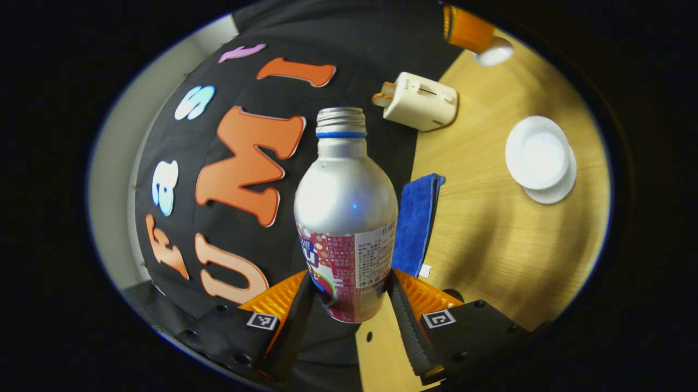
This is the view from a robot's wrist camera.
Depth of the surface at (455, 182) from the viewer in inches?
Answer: Approximately 10.0 inches
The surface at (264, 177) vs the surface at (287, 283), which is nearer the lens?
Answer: The surface at (287, 283)
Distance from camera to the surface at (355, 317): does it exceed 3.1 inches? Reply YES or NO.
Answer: YES
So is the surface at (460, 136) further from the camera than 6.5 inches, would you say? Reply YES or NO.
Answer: YES
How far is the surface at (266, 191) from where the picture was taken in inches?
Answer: Approximately 13.2 inches
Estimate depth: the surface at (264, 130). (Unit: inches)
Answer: Approximately 13.4 inches
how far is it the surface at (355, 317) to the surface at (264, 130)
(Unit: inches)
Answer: Approximately 16.6 inches
